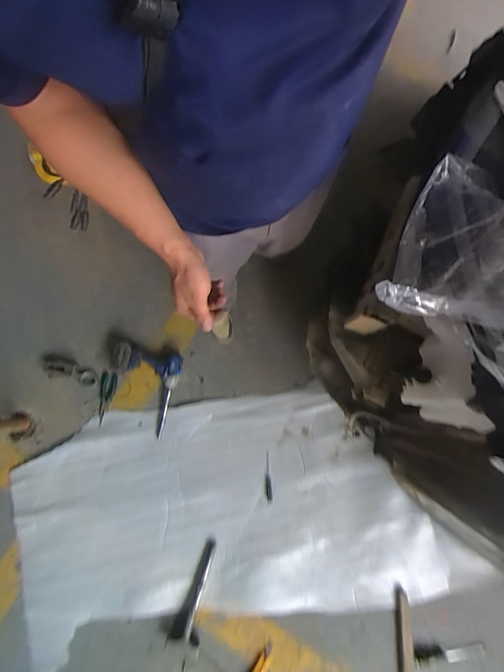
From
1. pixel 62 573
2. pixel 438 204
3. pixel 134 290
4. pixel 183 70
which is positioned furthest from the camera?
pixel 134 290

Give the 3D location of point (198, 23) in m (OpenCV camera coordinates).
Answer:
(-0.032, -0.185, 0.187)

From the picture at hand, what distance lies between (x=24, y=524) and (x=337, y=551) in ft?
3.585

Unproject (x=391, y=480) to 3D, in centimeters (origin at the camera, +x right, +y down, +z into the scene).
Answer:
(51.1, 52.8, 115.1)

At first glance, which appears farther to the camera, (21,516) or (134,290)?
(134,290)

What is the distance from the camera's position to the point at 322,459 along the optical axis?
1.182 meters

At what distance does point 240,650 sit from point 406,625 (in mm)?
569

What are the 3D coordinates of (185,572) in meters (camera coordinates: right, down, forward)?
(-0.233, 0.830, 1.108)

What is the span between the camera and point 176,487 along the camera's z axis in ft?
3.902

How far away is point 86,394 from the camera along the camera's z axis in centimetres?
118.8

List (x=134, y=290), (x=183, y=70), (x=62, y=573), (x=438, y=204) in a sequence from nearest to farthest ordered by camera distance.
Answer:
(x=183, y=70), (x=438, y=204), (x=62, y=573), (x=134, y=290)

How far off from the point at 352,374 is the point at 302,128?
755 mm

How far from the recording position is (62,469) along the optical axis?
112.8 cm

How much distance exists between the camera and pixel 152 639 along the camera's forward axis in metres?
1.087

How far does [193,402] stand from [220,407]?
0.354 ft

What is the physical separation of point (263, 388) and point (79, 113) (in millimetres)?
1035

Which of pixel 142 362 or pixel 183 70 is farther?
pixel 142 362

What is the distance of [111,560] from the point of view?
1.110 meters

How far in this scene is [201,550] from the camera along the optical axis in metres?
1.141

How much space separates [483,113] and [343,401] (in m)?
0.723

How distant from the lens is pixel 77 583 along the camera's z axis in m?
1.066

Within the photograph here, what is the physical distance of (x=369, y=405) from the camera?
85.7cm

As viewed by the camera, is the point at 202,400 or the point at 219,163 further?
the point at 202,400
